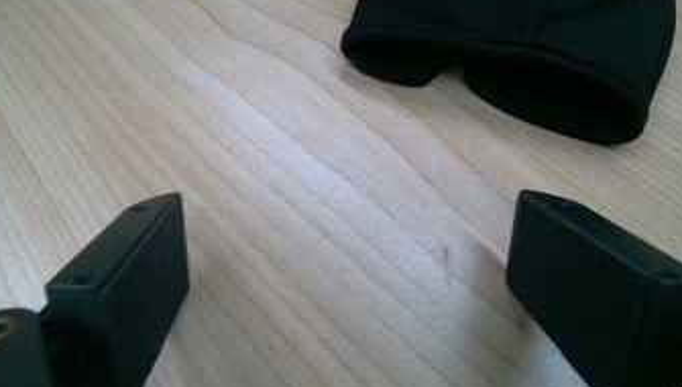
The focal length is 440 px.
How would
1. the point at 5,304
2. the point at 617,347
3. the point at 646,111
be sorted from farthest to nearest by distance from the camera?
the point at 646,111, the point at 5,304, the point at 617,347

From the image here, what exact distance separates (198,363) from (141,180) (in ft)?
0.16

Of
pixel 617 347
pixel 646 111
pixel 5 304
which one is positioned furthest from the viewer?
pixel 646 111

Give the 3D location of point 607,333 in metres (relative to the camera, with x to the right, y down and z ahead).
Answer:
(0.040, 0.021, 0.070)

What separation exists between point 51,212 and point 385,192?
0.09 m

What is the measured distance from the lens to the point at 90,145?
0.12 meters

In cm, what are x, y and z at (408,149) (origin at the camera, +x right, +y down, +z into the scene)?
(1.8, -1.2, 12.4)

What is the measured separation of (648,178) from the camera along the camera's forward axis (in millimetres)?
125

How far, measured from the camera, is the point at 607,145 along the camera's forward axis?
0.423ft

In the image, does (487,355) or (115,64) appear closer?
(487,355)

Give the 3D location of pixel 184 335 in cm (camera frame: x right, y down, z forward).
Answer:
(-3.5, 3.1, 9.6)

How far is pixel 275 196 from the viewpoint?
0.11 metres

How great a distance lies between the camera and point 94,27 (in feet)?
0.46

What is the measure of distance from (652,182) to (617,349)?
7.5 centimetres

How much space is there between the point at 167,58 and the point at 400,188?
0.08m

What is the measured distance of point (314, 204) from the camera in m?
0.11

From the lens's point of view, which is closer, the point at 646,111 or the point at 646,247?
the point at 646,247

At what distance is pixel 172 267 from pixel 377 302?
0.05m

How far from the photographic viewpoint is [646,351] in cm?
6.6

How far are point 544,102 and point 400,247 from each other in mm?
60

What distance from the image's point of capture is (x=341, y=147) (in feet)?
0.40

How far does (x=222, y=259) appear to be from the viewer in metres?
0.10

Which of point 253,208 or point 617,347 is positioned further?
point 253,208
